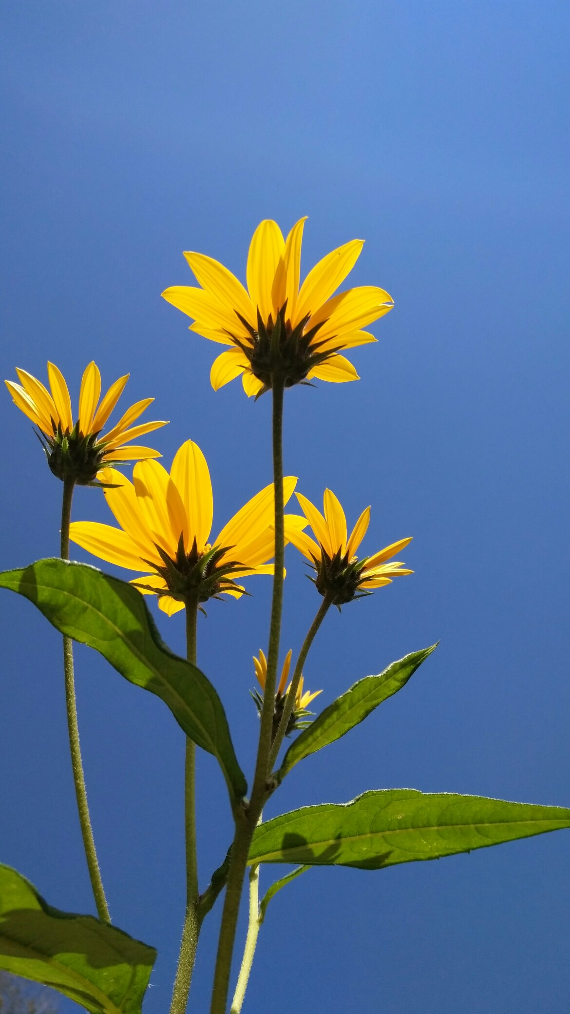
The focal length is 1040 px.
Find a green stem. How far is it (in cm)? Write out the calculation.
Position in the image: (76, 731)
Edges: (64, 482), (104, 920)
Apparent size = √((104 - 64)² + (920 - 482)²) = 440 px
Real size ≈ 13.3 cm
Distance from the camera = focal length × real size / apparent size = 1040 × 13.3 / 440 = 31.4 cm
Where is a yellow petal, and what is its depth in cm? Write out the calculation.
Position in the image: (194, 491)
Edges: (187, 440), (203, 547)
Apparent size = √((203 - 187)² + (547 - 440)²) = 108 px
Real size ≈ 3.6 cm
Distance from the camera = focal length × real size / apparent size = 1040 × 3.6 / 108 = 34.7 cm
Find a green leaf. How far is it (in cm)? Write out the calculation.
Position in the image: (353, 709)
Edges: (278, 774), (434, 644)
Apparent size = √((434 - 278)² + (774 - 644)²) = 203 px
Real size ≈ 5.8 cm
Distance from the camera = focal length × real size / apparent size = 1040 × 5.8 / 203 = 29.7 cm
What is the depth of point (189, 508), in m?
0.349
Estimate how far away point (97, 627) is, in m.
0.279
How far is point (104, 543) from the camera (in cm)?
35.1
